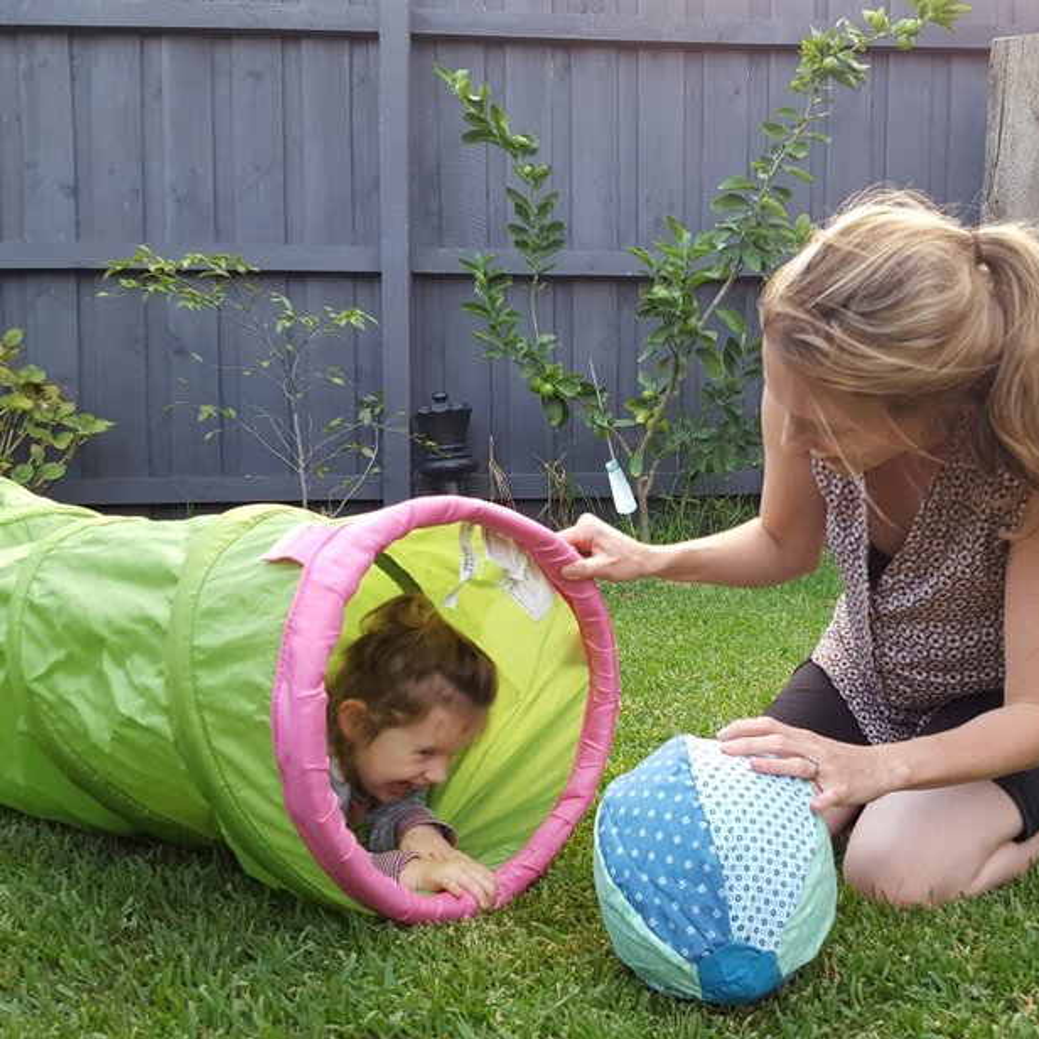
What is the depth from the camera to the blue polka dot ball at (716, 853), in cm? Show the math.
Opposite edges: (714, 741), (714, 1004)
Real size parallel to the image plane ≈ 32.0 cm
Size in pixels = 1004 − 741 = 263 px
Focal length ≈ 1350 px
Distance from the camera = focal length × real size ÷ size in pixels = 1350 × 32.0 ÷ 263 = 164.3 cm
